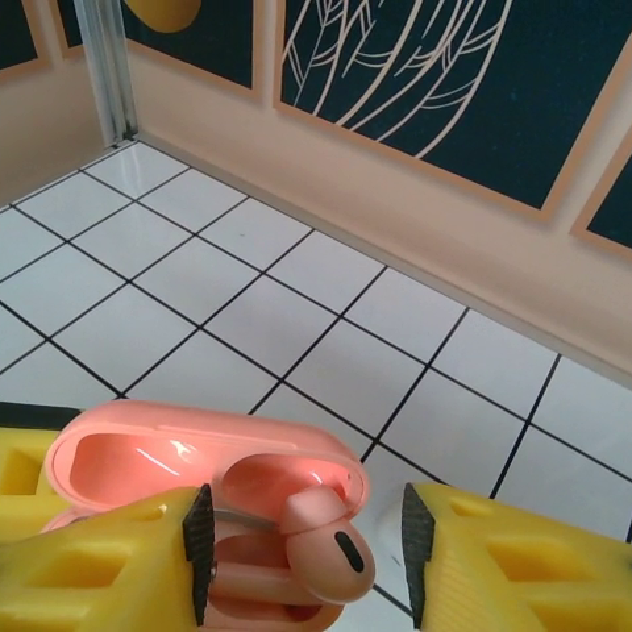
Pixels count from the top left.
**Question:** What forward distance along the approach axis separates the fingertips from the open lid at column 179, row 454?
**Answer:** 1.0 cm

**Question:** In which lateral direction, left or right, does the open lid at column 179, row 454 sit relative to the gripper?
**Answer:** left

